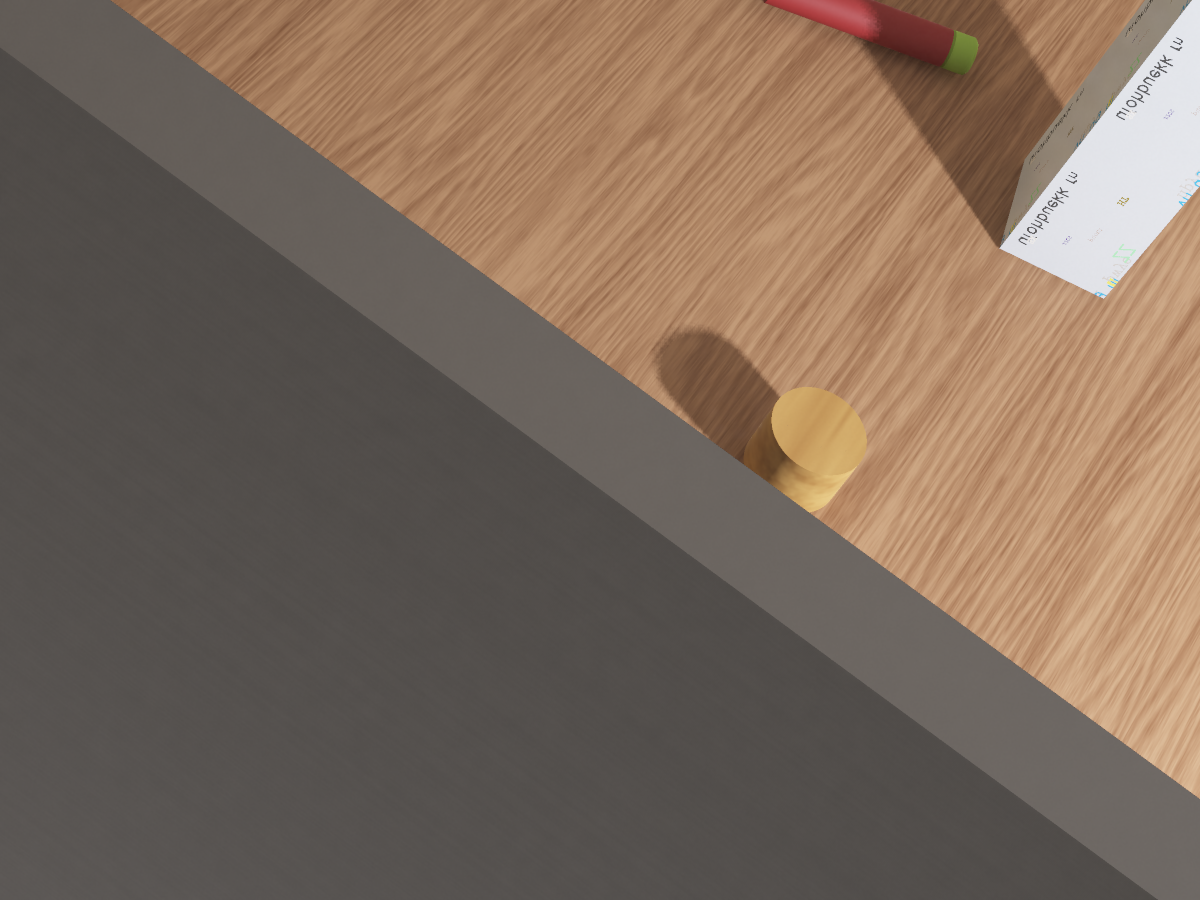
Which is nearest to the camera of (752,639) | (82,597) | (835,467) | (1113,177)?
(752,639)

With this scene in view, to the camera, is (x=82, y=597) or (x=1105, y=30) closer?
(x=82, y=597)

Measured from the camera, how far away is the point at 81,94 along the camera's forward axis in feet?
1.364

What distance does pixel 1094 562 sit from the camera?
87.8cm

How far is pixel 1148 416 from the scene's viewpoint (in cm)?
91.9

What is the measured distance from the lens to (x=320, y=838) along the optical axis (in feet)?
1.723

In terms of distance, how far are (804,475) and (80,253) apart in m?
0.420

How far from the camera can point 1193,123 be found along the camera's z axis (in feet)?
2.844

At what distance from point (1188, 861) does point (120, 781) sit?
0.234m

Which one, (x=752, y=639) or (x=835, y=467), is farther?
(x=835, y=467)

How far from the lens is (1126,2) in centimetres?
102.3

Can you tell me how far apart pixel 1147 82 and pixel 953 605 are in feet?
0.574

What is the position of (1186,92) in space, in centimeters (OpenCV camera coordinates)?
(18.4, -11.2, 85.8)

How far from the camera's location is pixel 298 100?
0.869 metres

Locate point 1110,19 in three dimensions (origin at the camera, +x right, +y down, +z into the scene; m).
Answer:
(0.189, -0.159, 1.015)

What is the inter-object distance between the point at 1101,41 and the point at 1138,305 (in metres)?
0.119

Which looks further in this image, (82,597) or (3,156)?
(82,597)

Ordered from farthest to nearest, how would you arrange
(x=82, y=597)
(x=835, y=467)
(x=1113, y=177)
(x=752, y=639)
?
(x=1113, y=177), (x=835, y=467), (x=82, y=597), (x=752, y=639)

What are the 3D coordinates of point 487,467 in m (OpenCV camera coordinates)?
(-0.017, 0.003, 0.420)

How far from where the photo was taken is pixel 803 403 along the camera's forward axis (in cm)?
84.2

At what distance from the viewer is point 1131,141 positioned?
880mm

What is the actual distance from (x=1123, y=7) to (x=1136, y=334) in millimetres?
152

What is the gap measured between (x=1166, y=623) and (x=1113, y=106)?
0.166 meters
